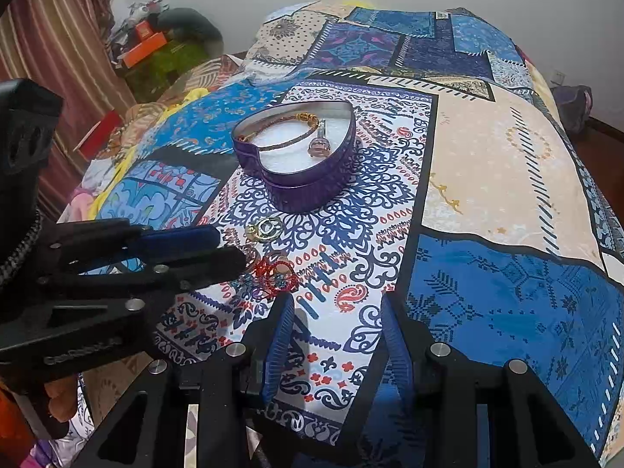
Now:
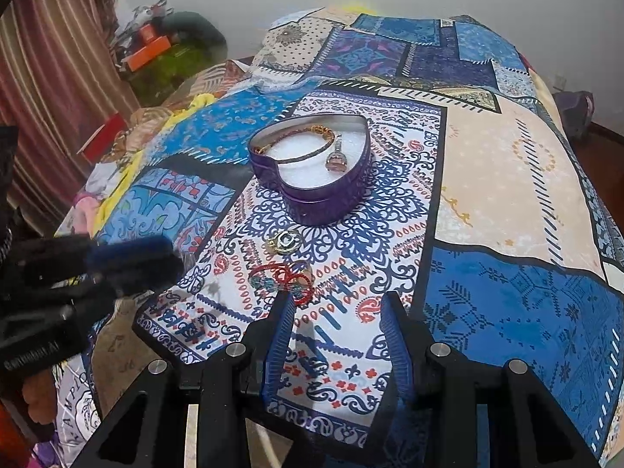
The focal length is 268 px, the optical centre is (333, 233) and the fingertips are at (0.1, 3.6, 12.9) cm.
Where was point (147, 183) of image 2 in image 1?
[135, 174]
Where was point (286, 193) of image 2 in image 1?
[267, 180]
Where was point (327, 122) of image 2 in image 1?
[312, 109]
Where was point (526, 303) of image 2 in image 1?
[519, 294]
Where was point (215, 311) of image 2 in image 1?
[195, 300]
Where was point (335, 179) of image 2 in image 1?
[316, 163]
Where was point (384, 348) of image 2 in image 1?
[363, 341]
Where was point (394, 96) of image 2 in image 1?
[385, 84]
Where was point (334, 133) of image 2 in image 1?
[319, 119]
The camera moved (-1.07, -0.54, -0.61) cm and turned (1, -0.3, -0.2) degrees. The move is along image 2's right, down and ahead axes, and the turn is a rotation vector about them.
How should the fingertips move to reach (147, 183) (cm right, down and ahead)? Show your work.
Match in image 1: (135, 174)
Lens distortion: too large to triangulate
Estimated depth ≈ 24.2 cm
Right of the camera ≈ -20.9 cm
Down from the camera ≈ -5.7 cm
From the fingertips = (right, down, depth) - fingertips = (-20.9, -5.7, 24.2) - (0.1, 3.6, 12.9) = (-21.0, -9.3, 11.3) cm
Between the fingers? no
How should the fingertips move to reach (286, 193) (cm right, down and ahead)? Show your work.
Match in image 1: (267, 180)
Lens distortion: too large to triangulate
Estimated depth ≈ 17.2 cm
Right of the camera = (x - centre x) × depth / focal length = (286 - 333) × 17.2 / 268 = -3.0 cm
Down from the camera = (y - centre y) × depth / focal length = (193 - 233) × 17.2 / 268 = -2.6 cm
From the fingertips = (right, down, depth) - fingertips = (-3.0, -2.6, 17.2) - (0.1, 3.6, 12.9) = (-3.1, -6.2, 4.3) cm
Between the fingers? no
